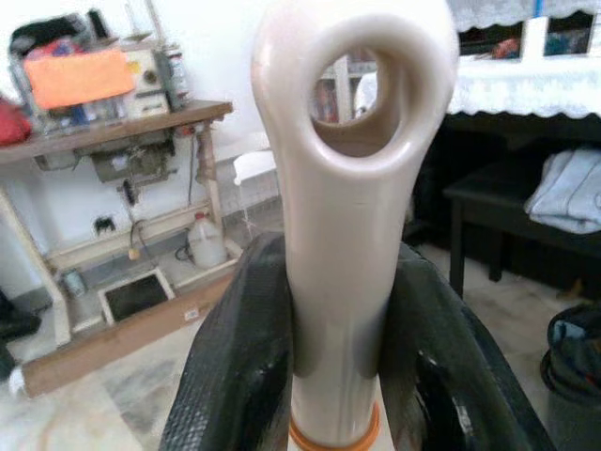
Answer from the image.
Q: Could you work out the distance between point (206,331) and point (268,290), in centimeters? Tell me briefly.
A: Taking depth into account, point (206,331) and point (268,290) are 1.3 cm apart.
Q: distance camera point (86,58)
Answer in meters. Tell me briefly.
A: Measured from the camera, point (86,58) is 1.118 m away.
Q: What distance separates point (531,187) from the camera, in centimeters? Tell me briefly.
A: In this image, the depth of point (531,187) is roughly 91.6 cm.
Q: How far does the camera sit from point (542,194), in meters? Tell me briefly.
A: The distance from the camera to point (542,194) is 0.821 m.
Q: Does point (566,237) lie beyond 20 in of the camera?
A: Yep
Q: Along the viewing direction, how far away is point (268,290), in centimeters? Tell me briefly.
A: Point (268,290) lies at roughly 6.9 cm from the camera.
